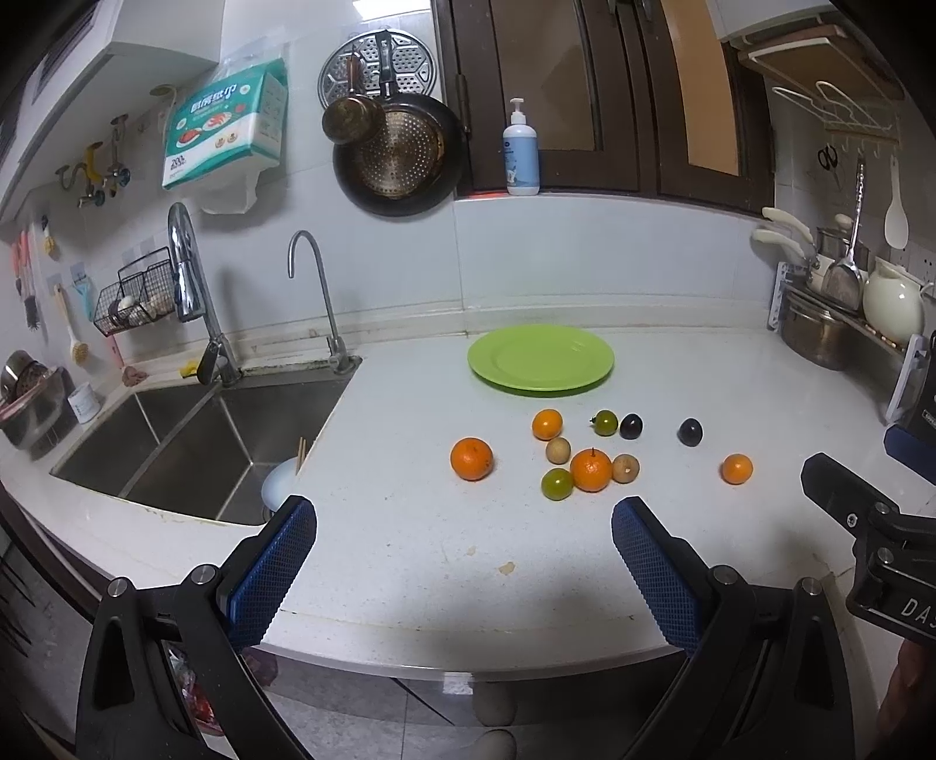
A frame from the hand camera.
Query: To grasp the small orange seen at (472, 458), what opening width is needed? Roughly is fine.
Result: 41 millimetres
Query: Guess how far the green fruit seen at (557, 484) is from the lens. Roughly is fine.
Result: 301 millimetres
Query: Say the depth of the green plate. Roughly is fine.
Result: 549 millimetres
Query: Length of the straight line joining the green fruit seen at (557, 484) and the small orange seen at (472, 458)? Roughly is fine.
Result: 80 millimetres
